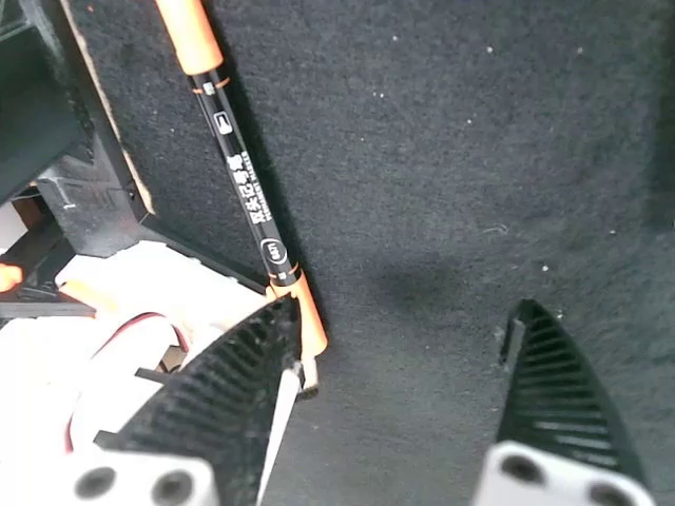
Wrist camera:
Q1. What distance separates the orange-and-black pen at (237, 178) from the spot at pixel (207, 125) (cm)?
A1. The direct distance between the orange-and-black pen at (237, 178) and the spot at pixel (207, 125) works out to 1.9 cm.

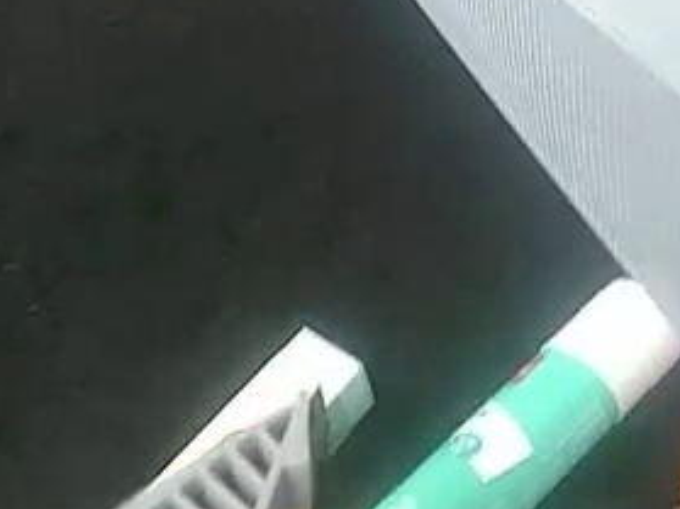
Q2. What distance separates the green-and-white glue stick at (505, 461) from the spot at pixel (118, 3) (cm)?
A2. The direct distance between the green-and-white glue stick at (505, 461) and the spot at pixel (118, 3) works out to 19.5 cm.

